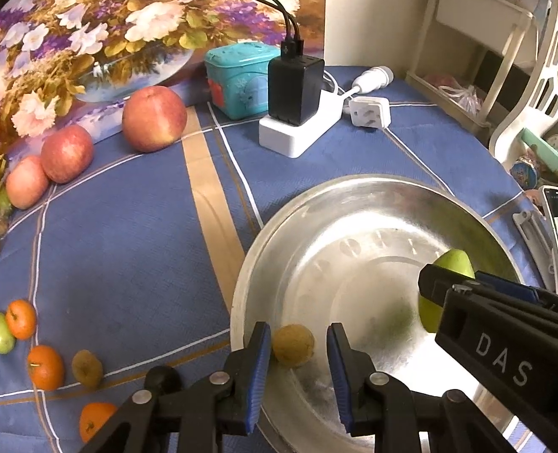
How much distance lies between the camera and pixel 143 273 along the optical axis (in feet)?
0.589

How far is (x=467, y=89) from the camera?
39.3cm

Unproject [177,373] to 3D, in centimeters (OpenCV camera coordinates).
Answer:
(-6.6, 8.9, 13.4)

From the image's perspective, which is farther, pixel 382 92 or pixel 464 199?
pixel 382 92

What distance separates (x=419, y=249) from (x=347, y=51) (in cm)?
43.7

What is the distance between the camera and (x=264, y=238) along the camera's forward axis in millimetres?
163

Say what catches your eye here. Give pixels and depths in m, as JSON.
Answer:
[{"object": "small brown fruit", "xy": [293, 344], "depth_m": 0.135}, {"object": "teal tin", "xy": [240, 78], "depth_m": 0.256}, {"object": "wide steel bowl", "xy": [333, 184], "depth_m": 0.191}, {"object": "power strip", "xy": [295, 129], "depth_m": 0.244}]

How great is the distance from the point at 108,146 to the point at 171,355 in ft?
0.957

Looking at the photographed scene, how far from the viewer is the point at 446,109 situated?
0.413 m

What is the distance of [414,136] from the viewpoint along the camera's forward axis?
0.301 meters

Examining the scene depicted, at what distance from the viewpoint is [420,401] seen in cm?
5.7

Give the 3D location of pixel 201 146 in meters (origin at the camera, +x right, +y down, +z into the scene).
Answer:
(-0.085, -0.090, 0.266)

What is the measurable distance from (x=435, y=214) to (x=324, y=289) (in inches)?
4.83

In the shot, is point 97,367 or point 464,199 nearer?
point 97,367

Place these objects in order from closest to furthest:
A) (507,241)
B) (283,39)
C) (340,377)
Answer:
(340,377)
(507,241)
(283,39)

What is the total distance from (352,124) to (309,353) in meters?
0.276

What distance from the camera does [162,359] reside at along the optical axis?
144 mm

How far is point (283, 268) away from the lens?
172 mm
